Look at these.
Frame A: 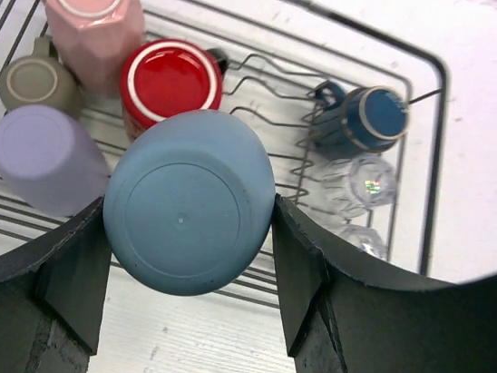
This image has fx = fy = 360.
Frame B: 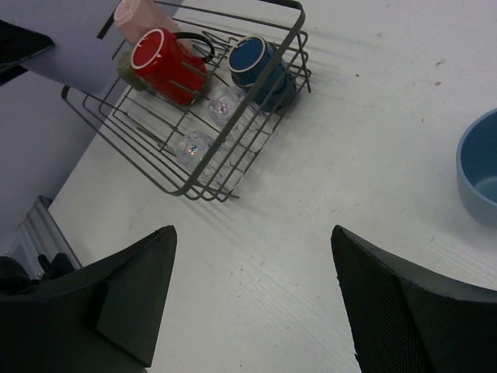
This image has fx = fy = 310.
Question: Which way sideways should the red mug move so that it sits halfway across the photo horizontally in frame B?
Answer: right

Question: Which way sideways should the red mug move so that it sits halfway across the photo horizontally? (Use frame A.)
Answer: right

